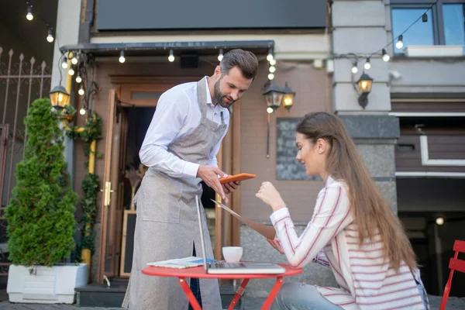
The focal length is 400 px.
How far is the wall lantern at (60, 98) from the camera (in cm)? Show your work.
Opposite edges: (59, 84), (59, 109)
Physical size ≈ 32.6 cm
Apparent size = 109 − 84 = 25 px
Depth = focal length × physical size ÷ apparent size = 400 × 32.6 ÷ 25 = 521.6 cm
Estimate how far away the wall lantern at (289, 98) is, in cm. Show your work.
Opposite edges: (287, 83), (285, 108)
Physical size ≈ 35.4 cm
Apparent size = √((287 − 285)² + (108 − 83)²) = 25 px
Depth = focal length × physical size ÷ apparent size = 400 × 35.4 ÷ 25 = 566.4 cm
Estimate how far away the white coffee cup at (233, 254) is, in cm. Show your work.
Opposite edges: (222, 252), (243, 252)
Physical size ≈ 10.7 cm
Apparent size = 243 − 222 = 21 px
Depth = focal length × physical size ÷ apparent size = 400 × 10.7 ÷ 21 = 203.8 cm
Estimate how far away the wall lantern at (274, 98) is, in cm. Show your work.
Opposite edges: (273, 83), (273, 110)
Physical size ≈ 35.9 cm
Apparent size = 110 − 83 = 27 px
Depth = focal length × physical size ÷ apparent size = 400 × 35.9 ÷ 27 = 531.9 cm
